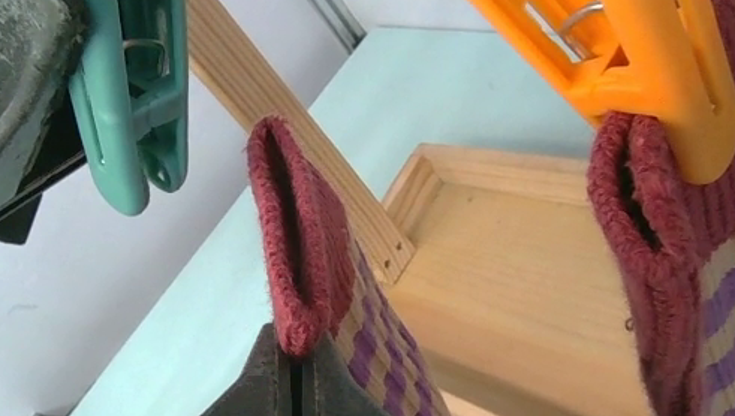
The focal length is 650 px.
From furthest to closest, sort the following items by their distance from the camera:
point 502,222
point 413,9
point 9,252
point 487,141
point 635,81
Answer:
point 413,9 > point 9,252 > point 487,141 > point 502,222 > point 635,81

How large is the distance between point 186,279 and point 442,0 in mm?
485

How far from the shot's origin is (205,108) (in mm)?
923

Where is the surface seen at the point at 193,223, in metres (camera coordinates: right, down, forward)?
(-0.262, 0.024, 0.952)

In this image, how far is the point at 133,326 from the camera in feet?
3.041

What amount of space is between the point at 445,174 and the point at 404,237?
79 millimetres

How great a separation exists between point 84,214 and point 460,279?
53.0cm

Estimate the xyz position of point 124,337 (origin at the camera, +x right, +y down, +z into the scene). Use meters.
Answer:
(-0.363, 0.193, 0.922)

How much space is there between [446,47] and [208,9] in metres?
0.443

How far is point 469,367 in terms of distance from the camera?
53.7 centimetres

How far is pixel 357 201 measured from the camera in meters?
0.591

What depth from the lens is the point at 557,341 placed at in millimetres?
512

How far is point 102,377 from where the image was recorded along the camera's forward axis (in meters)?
0.826

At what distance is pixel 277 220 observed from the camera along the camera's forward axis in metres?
0.129

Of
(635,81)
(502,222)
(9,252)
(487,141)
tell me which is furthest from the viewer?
(9,252)

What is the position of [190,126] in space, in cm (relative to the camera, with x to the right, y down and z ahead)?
(-25.3, -11.6, 91.3)

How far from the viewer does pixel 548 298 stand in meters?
0.541

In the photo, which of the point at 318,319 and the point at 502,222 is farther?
the point at 502,222

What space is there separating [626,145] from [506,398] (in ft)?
1.372

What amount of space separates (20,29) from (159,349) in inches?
29.50

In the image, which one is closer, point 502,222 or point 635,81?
point 635,81

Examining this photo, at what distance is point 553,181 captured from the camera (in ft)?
1.895
